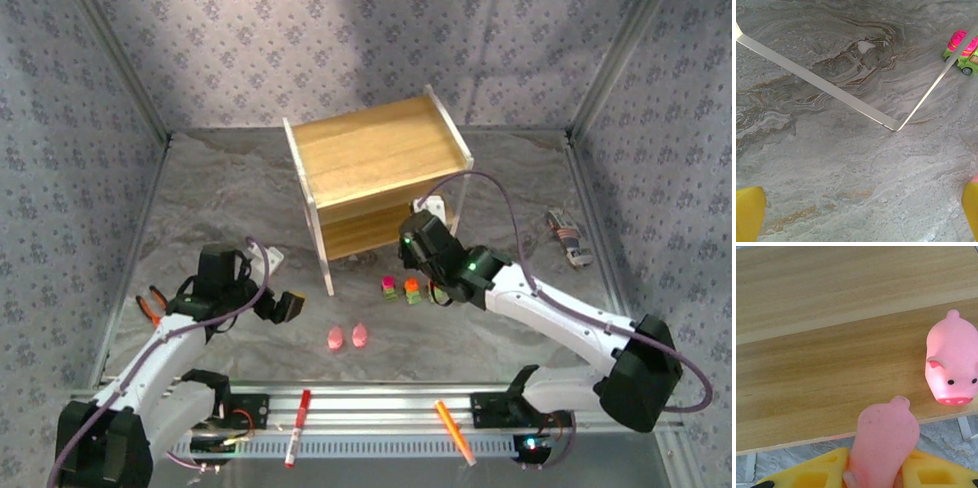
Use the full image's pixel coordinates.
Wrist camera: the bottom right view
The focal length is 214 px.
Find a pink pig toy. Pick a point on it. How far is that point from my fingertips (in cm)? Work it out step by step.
Where the fingertips would meet: pixel (873, 457), depth ≈ 9.3 cm
Pink pig toy: pixel (884, 437), depth ≈ 7.6 cm
Forward = object depth - fingertip depth = 7.6 - 9.3 = -1.7 cm
Right of the fingertips ≈ 0.4 cm
Down from the fingertips ≈ -1.4 cm
Distance = √(forward² + right² + down²) = √((-1.7)² + 0.4² + (-1.4)²) = 2.2 cm
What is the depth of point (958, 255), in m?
0.169
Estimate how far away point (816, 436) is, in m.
0.123
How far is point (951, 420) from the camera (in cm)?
27.4
